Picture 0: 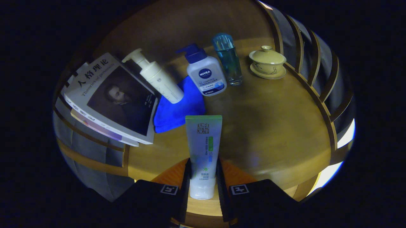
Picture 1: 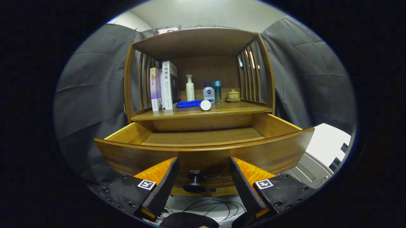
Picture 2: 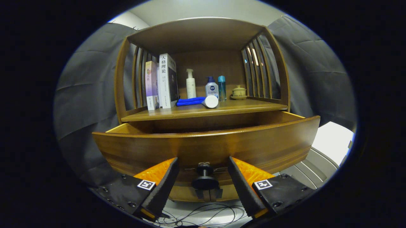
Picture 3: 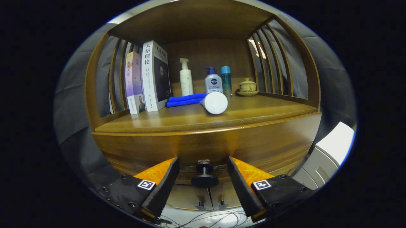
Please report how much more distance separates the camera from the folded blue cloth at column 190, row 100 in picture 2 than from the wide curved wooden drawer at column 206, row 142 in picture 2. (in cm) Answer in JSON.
{"result_cm": 29}
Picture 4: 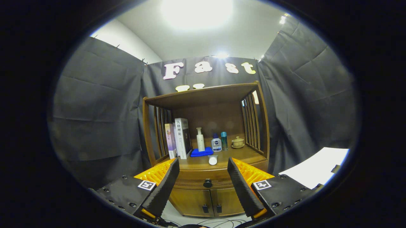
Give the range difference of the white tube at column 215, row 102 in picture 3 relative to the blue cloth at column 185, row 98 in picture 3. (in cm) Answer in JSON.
{"result_cm": -15}
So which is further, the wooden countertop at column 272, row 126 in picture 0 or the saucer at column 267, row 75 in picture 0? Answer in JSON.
{"result": "saucer"}
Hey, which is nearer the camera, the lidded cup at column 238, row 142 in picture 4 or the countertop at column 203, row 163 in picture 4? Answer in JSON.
{"result": "countertop"}
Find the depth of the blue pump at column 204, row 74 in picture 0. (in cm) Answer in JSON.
{"result_cm": 17}
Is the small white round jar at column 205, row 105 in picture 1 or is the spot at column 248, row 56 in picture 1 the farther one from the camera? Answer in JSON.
{"result": "spot at column 248, row 56 in picture 1"}
